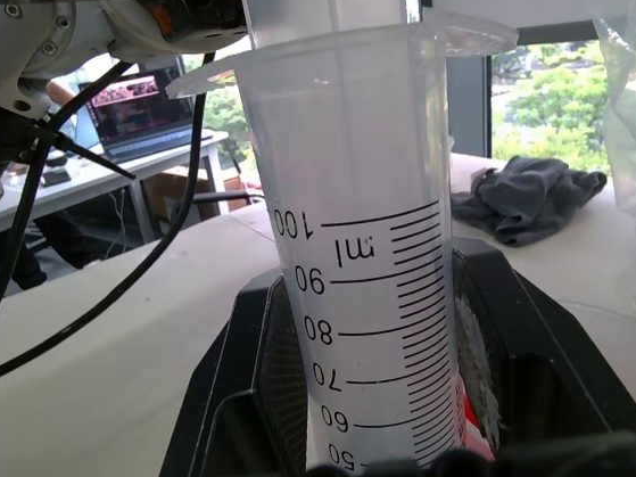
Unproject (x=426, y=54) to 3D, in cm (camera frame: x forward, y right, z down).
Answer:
(7.1, 1.7, -2.9)

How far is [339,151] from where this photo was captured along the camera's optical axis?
0.234ft

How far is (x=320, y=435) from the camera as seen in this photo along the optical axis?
92 millimetres

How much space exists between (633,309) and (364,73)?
0.37 metres

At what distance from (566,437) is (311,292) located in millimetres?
45

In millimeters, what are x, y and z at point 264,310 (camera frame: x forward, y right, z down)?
(76, -9, 12)

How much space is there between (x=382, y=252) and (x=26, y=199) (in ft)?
0.69

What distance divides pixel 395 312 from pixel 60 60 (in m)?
0.20

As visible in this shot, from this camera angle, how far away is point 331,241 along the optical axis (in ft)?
0.24

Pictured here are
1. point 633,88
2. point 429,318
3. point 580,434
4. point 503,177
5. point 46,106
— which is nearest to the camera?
point 580,434

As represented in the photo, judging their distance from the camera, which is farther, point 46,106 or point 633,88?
point 633,88

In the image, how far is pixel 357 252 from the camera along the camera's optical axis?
0.07 meters

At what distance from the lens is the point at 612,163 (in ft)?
1.06

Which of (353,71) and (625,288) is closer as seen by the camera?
(353,71)

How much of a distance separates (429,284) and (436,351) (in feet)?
0.05

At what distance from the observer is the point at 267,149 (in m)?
0.08

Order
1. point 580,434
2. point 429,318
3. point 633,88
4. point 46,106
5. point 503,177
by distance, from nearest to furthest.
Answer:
point 580,434 < point 429,318 < point 46,106 < point 633,88 < point 503,177

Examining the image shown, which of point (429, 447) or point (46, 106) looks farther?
point (46, 106)

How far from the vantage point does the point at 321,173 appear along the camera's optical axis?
7.3 cm

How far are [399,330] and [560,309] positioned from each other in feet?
0.09

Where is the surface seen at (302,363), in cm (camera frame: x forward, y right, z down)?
(8.6, -0.3, 2.4)

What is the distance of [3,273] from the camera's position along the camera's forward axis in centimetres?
23.5

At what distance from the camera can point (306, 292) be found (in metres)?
0.08
